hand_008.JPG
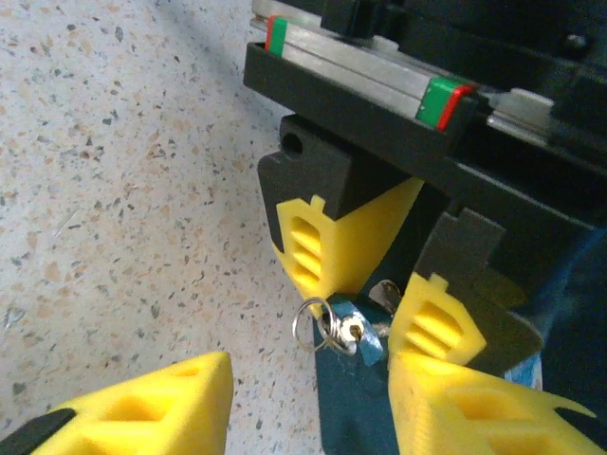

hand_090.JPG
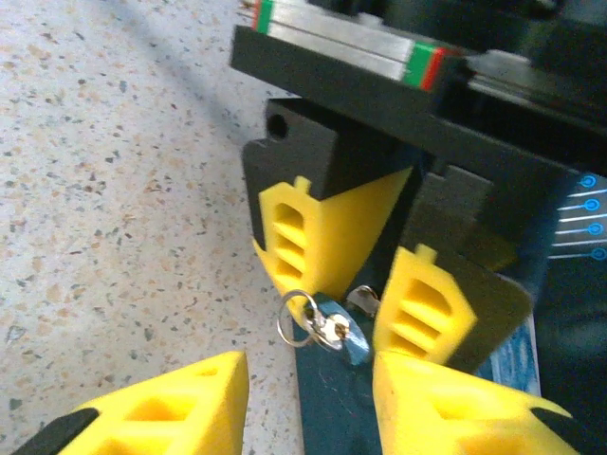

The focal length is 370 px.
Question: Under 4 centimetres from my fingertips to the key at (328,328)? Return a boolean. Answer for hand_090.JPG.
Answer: True

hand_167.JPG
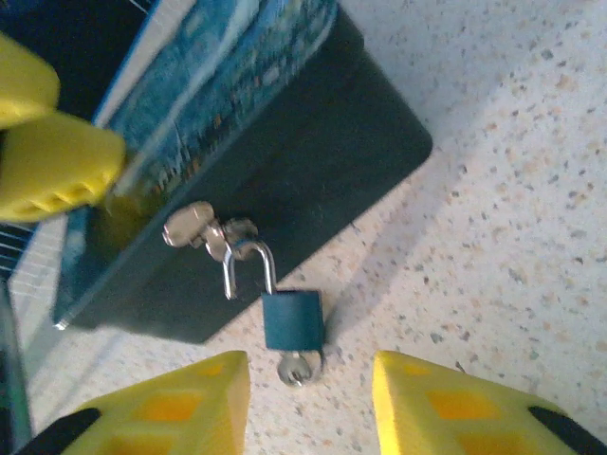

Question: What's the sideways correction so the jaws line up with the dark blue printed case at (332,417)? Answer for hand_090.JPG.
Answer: For the fingers to line up with the dark blue printed case at (332,417), the hand should shift 1.1 centimetres right.

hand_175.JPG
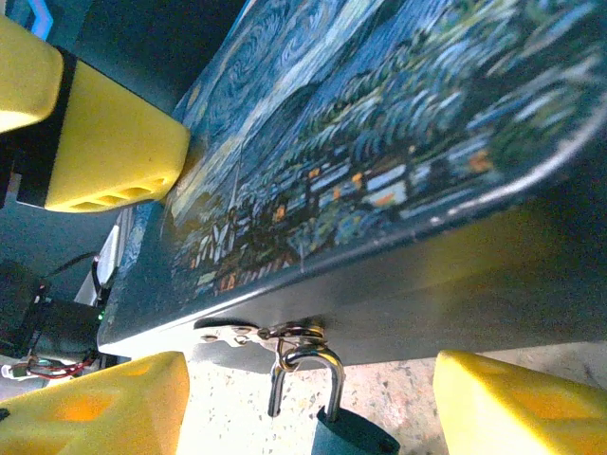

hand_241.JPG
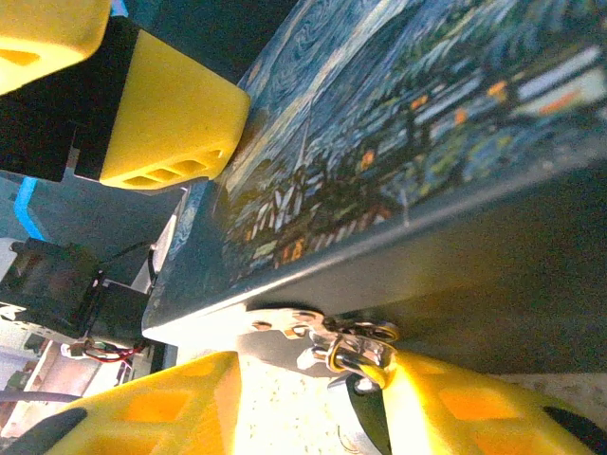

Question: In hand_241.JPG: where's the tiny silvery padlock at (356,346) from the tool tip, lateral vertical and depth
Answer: My fingers reach the tiny silvery padlock at (356,346) once I move 1.0 centimetres right, 1.3 centimetres up and 0.5 centimetres back.

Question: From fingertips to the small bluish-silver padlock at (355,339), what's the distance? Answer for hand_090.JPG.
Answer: Distance from the fingertips to the small bluish-silver padlock at (355,339): 2.4 centimetres.

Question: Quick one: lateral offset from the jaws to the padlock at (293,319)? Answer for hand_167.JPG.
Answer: Lining my fingers up with the padlock at (293,319) takes a sideways move of 0.6 centimetres left.

